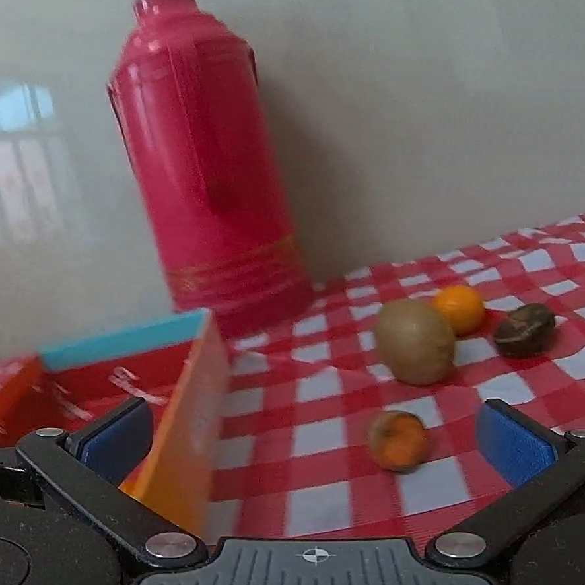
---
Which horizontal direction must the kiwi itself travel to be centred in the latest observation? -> left
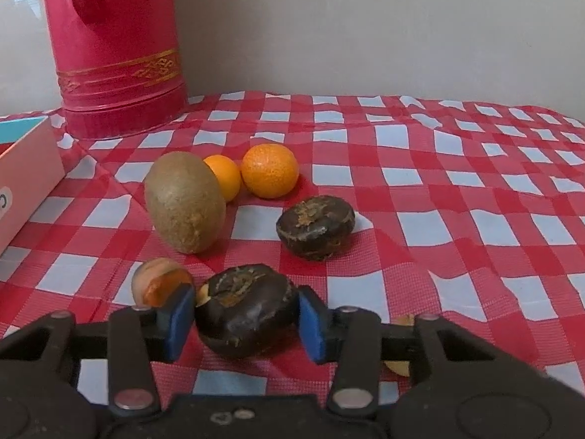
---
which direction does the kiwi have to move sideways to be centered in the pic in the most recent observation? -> right
